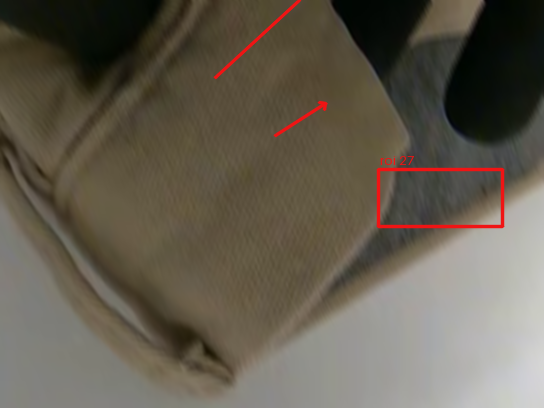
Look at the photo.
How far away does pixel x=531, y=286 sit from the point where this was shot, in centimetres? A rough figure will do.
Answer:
19 centimetres
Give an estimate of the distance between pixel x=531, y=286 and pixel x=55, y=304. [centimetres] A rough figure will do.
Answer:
11 centimetres
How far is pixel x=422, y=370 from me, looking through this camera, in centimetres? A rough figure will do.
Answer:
17 centimetres
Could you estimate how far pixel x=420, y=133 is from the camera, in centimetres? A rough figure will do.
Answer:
18 centimetres
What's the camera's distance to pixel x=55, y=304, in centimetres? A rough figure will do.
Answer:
14 centimetres
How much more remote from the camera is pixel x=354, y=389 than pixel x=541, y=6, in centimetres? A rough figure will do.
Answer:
4 centimetres
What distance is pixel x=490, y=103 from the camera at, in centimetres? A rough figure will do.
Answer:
13 centimetres
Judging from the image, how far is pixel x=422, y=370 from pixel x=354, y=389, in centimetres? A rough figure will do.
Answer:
2 centimetres
